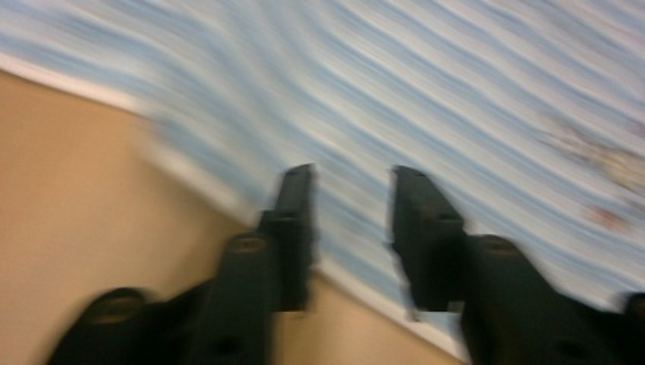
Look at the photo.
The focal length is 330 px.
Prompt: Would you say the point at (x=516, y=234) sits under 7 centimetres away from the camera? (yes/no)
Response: no

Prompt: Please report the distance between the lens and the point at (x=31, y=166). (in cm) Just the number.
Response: 15.2

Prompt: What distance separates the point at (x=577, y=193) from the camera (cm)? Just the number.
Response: 18.2

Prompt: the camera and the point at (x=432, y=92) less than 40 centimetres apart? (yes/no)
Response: yes

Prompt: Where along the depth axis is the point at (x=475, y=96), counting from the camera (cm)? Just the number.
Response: 18.6

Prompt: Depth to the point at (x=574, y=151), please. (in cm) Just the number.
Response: 18.7

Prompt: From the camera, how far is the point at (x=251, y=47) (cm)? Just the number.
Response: 17.7

